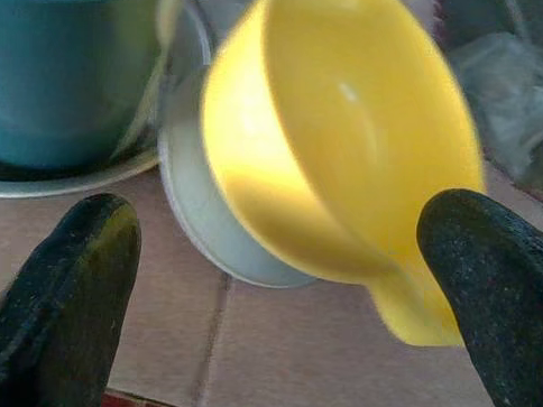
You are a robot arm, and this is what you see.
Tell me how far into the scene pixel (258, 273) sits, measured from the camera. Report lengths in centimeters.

18.5

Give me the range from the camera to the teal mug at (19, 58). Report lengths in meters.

0.107

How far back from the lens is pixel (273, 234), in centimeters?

12.4

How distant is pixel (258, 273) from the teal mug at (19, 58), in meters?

0.115

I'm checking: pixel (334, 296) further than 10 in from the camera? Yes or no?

no

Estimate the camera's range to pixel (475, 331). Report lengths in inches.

3.3

